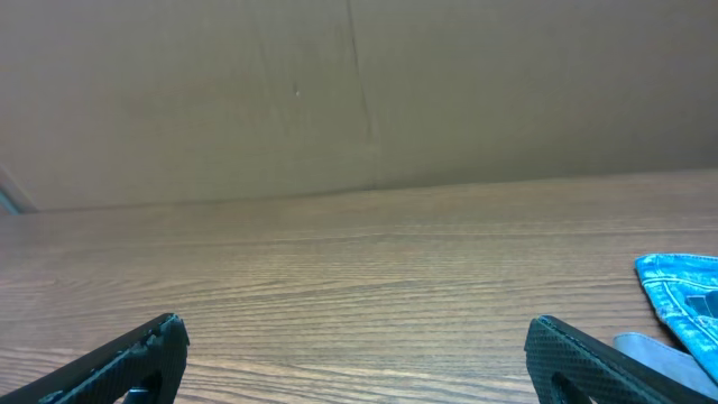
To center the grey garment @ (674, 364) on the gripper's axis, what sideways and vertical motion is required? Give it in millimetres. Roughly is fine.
right by 208 mm, then down by 124 mm
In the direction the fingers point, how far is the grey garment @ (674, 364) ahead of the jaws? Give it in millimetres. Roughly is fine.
100 mm
